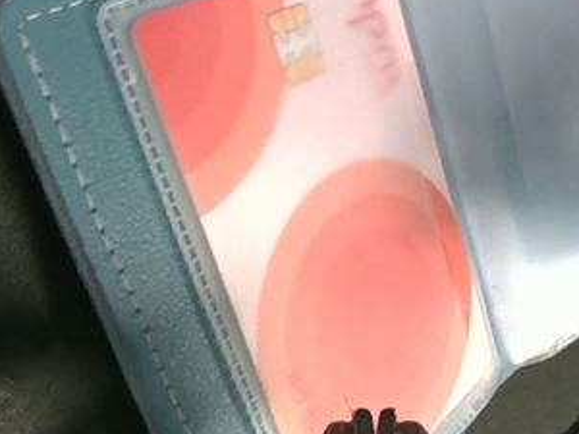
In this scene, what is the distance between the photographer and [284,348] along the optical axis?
4.50 inches

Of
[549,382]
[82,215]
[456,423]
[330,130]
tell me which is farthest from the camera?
[549,382]

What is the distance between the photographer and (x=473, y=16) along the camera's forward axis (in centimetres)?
14.3

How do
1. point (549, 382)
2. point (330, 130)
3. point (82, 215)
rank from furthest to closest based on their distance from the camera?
point (549, 382) > point (330, 130) > point (82, 215)

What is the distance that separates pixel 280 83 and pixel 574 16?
0.273 feet

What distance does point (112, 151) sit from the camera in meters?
0.097

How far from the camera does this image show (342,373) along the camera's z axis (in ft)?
0.401

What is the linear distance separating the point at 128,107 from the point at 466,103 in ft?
0.235

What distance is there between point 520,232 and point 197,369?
3.13 inches

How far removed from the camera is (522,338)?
0.534 feet

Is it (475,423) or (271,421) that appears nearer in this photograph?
(271,421)

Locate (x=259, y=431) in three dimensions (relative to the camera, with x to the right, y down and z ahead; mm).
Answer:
(-4, 31, 112)

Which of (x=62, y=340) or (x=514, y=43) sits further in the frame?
(x=514, y=43)

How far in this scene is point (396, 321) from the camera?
13.0 centimetres

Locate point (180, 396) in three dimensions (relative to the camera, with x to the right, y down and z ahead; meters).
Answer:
(-0.015, 0.025, 0.107)

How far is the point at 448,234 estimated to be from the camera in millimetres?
140

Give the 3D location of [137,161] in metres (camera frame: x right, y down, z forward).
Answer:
(-0.019, -0.007, 0.098)

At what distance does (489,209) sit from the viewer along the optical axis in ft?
0.488

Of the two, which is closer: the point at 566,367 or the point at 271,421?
the point at 271,421

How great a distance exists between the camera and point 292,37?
0.369ft

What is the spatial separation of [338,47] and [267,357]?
0.161ft

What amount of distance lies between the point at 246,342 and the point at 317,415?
19mm
